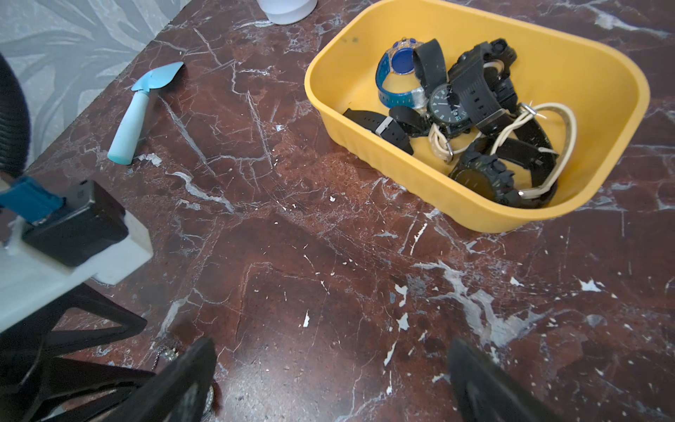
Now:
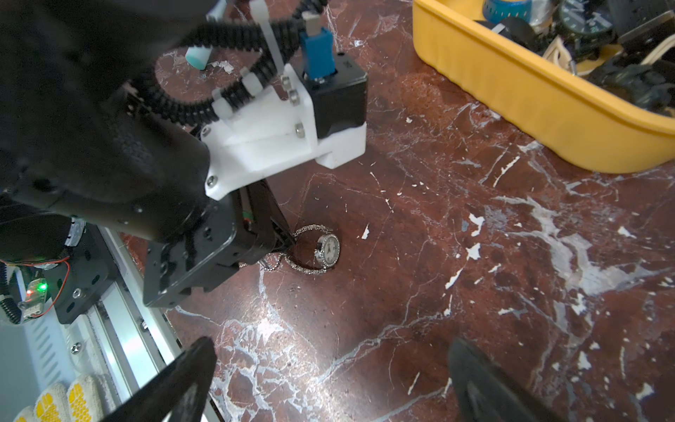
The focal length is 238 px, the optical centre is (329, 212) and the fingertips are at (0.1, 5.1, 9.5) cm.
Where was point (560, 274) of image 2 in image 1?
[475, 331]
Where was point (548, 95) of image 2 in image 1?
[429, 182]
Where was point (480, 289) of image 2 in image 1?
[413, 360]
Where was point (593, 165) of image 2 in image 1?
[479, 230]
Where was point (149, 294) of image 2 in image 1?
out of view
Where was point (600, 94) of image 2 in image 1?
[462, 189]
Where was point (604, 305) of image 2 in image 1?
[512, 354]
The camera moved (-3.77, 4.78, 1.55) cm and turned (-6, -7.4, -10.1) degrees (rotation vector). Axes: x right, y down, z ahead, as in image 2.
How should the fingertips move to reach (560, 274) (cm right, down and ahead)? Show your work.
Same point in image 1: (475, 331)
Lens distortion: small
With the camera's turn undone = (475, 331) rotated by (6, 7.4, 10.1) degrees = (489, 337)
Disparity in x = 489 − 560 = -71 px
Pixels from centre = 489 − 329 = 160 px
Depth = (focal length × move right − pixels from centre × move ahead) / disparity = (238 × (-3.77) − 160 × 1.55) / (-71) = (-897.26 − 248) / (-71) = -1145.26 / (-71) = 16.1 cm
Right of the camera ≈ 15.7 cm
Down from the camera ≈ 3.9 cm
Offset = (right, down, depth) − fingertips = (15.7, 3.9, 16.1) − (0.1, 5.1, 9.5) = (15.6, -1.2, 6.6) cm
Is that point where the fingertips would close? no
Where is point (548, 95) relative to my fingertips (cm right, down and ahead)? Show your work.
Same point in image 1: (429, 182)
Lens distortion: small
With the camera's turn undone = (429, 182) rotated by (6, 7.4, 10.1) degrees = (476, 176)
Disparity in y = 176 − 95 = 81 px
Pixels from centre = 176 − 212 = -36 px
Depth = (focal length × move down − pixels from centre × move ahead) / disparity = (238 × 4.78 − (-36) × 1.55) / 81 = (1137.64 − (-55.8)) / 81 = 1193.44 / 81 = 14.7 cm
Right of the camera ≈ 13.6 cm
Down from the camera ≈ -6.8 cm
Offset = (right, down, depth) − fingertips = (13.6, -6.8, 14.7) − (0.1, 5.1, 9.5) = (13.5, -11.9, 5.2) cm
Is that point where the fingertips would close? no
